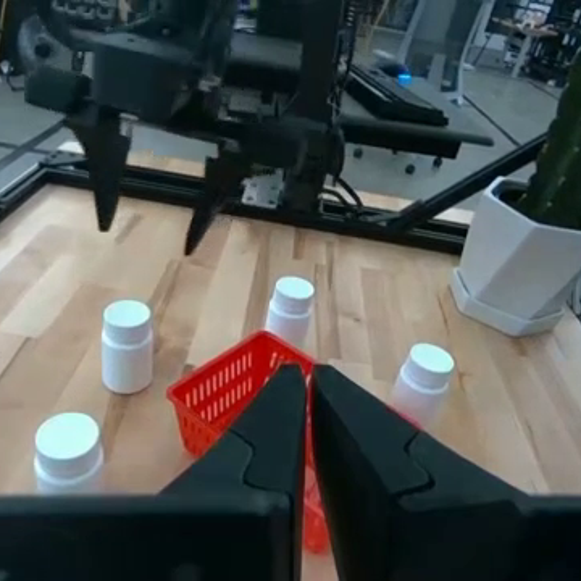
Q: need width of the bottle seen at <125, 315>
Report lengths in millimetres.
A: 39
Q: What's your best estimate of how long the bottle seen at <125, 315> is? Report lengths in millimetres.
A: 77
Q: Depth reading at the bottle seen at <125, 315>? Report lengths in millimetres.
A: 406
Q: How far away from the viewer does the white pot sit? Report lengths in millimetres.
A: 537
